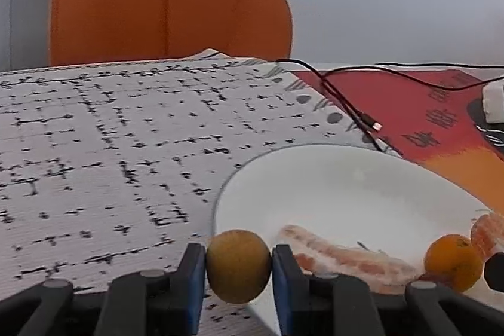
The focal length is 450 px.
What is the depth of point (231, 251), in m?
0.137
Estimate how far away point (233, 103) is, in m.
0.437
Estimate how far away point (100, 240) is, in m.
0.248
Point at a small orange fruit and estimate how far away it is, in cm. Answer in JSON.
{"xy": [452, 258], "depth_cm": 23.8}
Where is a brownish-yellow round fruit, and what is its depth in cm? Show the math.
Location: (237, 256)
Edges: (238, 229), (238, 304)
Span in pixels = 304 − 229 = 75 px
Real span ≈ 2.4 cm
Depth = focal length × real span ÷ span in pixels = 450 × 2.4 ÷ 75 = 14.4 cm
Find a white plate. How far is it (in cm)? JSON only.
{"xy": [353, 196], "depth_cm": 30.8}
